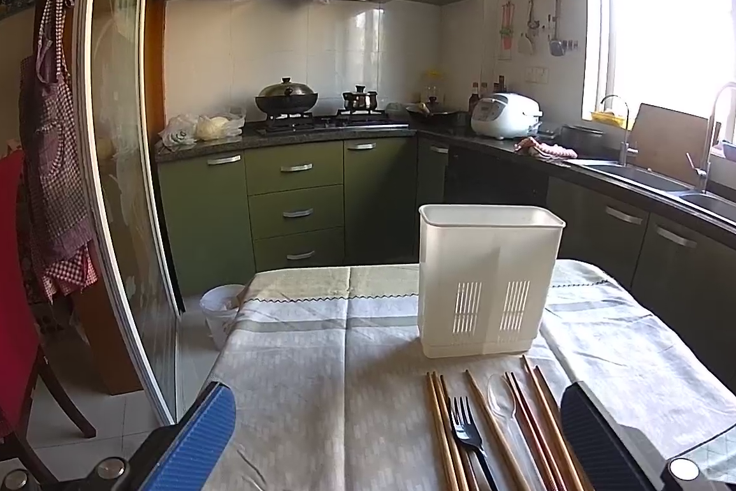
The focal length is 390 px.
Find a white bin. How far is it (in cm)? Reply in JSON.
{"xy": [486, 258], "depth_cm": 37.7}
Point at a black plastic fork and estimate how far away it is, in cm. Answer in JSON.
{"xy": [461, 419], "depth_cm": 34.4}
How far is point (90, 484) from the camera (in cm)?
5.6
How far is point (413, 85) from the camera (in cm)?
236.0
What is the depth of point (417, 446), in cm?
32.2
